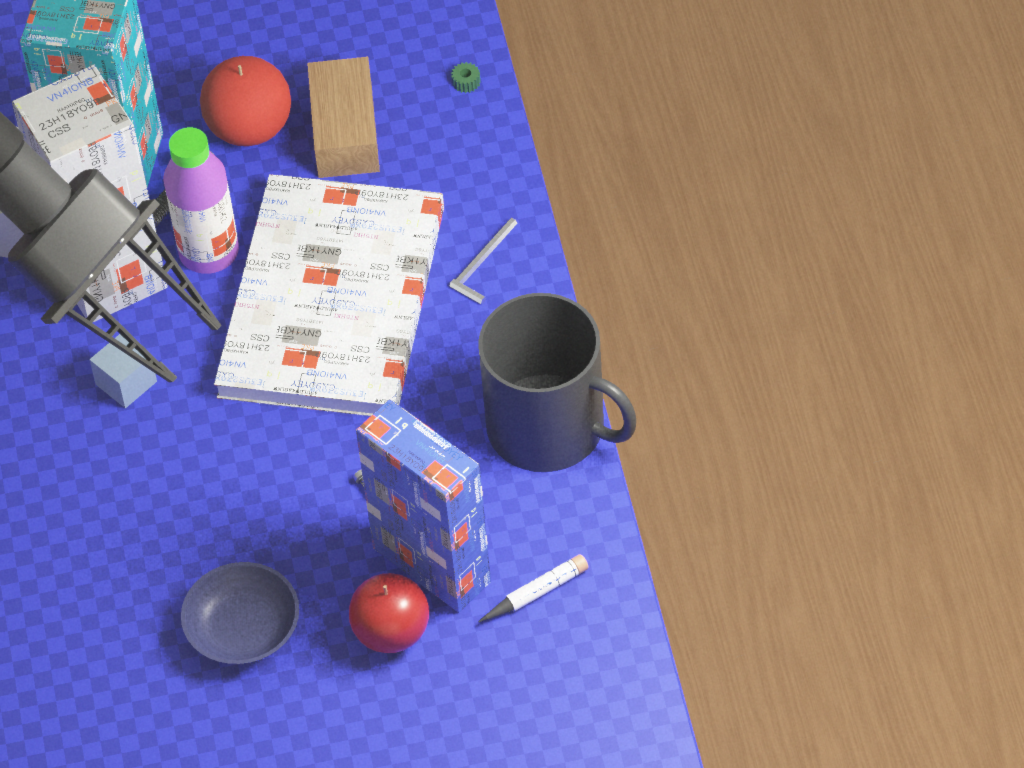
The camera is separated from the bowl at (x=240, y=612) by 2.81 m.
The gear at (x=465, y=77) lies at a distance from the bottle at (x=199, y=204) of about 0.29 m.
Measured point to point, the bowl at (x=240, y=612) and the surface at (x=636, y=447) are 1.06 m apart.
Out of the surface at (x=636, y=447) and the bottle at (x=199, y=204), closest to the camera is the bottle at (x=199, y=204).
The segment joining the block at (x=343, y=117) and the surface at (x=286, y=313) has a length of 0.19 m.
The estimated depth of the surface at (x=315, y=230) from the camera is 2.99 m.
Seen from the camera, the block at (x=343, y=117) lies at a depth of 3.03 m.
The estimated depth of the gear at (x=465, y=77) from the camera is 3.10 m.
